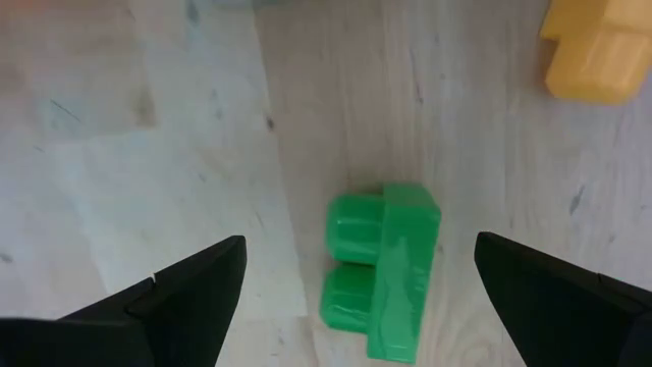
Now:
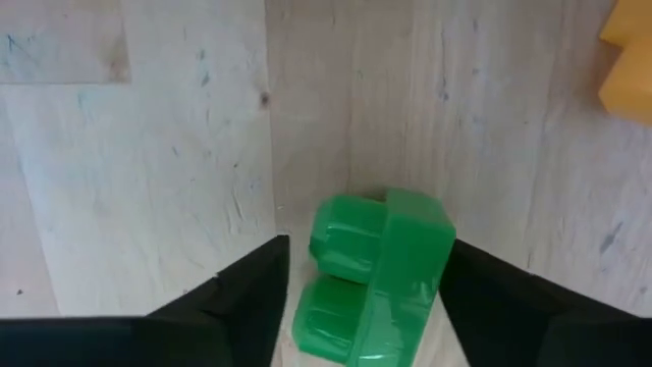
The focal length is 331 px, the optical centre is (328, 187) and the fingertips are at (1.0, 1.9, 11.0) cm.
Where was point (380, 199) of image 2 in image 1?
[378, 192]
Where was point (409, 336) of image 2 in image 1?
[416, 302]
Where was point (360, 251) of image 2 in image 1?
[366, 238]
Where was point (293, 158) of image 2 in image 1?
[300, 168]
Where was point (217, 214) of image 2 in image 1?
[241, 224]
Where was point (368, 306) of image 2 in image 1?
[378, 283]
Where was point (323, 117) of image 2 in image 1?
[321, 131]
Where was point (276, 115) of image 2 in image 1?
[281, 135]
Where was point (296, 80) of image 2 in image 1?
[295, 104]
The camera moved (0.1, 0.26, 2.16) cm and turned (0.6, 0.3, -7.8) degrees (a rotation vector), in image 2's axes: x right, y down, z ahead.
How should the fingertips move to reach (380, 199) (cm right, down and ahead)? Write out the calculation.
In image 1: (378, 192)
Lens distortion: small
With the camera's turn undone = (378, 192) rotated by (-0.6, -0.3, 7.8) degrees = (375, 202)
Shift in x = 375 - 380 = -5 px, too small to triangulate
Depth by eye ≈ 11.9 cm
Right of the camera = (x - centre x) × depth / focal length = (380 - 328) × 11.9 / 331 = 1.9 cm
Down from the camera = (y - centre y) × depth / focal length = (199 - 187) × 11.9 / 331 = 0.4 cm
Offset = (right, down, depth) - fingertips = (1.9, 0.4, 11.9) - (1.0, 1.9, 11.0) = (0.9, -1.5, 0.9) cm
Is that point where the fingertips would close? maybe
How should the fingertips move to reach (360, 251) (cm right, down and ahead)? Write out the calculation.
In image 1: (366, 238)
Lens distortion: small
With the camera's turn undone = (366, 238) rotated by (-0.6, -0.3, 7.8) degrees = (357, 246)
Shift in y = 246 - 251 = -5 px, too small to triangulate
Depth by eye ≈ 9.2 cm
Right of the camera = (x - centre x) × depth / focal length = (360 - 328) × 9.2 / 331 = 0.9 cm
Down from the camera = (y - centre y) × depth / focal length = (251 - 187) × 9.2 / 331 = 1.8 cm
Offset = (right, down, depth) - fingertips = (0.9, 1.8, 9.2) - (1.0, 1.9, 11.0) = (-0.1, -0.1, -1.8) cm
Is that point where the fingertips would close? yes
